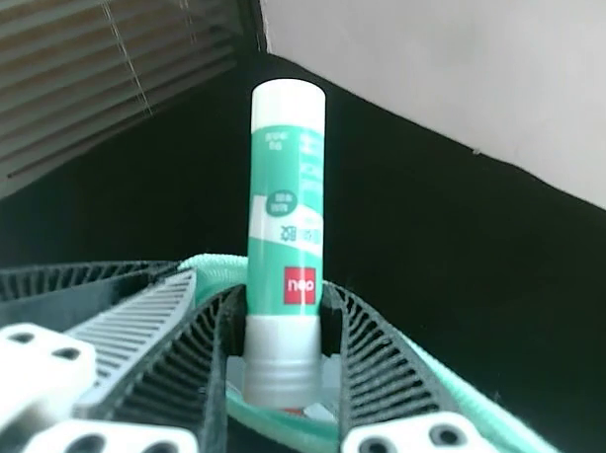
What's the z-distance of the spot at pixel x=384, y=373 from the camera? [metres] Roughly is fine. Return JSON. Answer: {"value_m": 0.09}
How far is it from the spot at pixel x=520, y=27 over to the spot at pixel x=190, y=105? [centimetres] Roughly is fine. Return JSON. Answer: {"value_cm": 41}
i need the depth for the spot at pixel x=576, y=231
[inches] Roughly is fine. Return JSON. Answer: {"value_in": 16}
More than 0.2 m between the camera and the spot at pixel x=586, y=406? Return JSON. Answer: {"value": true}
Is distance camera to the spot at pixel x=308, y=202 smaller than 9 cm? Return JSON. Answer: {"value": false}
